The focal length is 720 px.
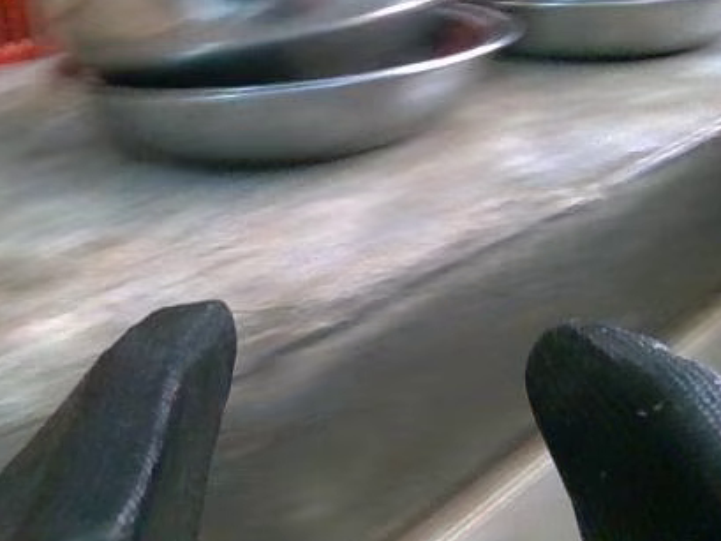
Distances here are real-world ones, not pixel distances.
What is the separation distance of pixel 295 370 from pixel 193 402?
0.237 feet

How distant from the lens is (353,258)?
174mm

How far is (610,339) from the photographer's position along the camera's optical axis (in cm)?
9.0

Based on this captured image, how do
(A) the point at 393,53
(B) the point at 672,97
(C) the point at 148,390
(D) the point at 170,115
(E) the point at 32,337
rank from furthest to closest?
(B) the point at 672,97
(A) the point at 393,53
(D) the point at 170,115
(E) the point at 32,337
(C) the point at 148,390

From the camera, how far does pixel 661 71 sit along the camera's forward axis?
30.6 cm

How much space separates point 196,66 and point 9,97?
17.6cm

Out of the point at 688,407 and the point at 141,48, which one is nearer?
the point at 688,407

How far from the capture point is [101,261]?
179 mm

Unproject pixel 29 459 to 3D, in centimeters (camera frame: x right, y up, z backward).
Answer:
(-3.1, -1.7, -6.5)

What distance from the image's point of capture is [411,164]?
226 mm

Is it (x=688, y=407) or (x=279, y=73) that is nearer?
(x=688, y=407)

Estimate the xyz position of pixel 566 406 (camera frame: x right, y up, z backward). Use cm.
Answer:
(2.6, -1.7, -9.1)

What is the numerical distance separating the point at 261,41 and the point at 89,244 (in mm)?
76

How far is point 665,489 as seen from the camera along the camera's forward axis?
6.9 cm

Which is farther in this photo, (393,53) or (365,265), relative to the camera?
(393,53)

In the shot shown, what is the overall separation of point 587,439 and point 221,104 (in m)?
0.147

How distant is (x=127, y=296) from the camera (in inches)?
6.40

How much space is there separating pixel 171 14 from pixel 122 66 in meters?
0.024

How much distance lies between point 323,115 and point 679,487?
0.160 meters

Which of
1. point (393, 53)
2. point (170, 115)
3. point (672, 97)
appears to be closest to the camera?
point (170, 115)

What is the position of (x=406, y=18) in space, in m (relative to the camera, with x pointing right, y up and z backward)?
(0.015, 0.082, -0.233)

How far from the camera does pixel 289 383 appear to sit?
14.9 cm

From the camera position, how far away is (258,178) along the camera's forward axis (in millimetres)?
221
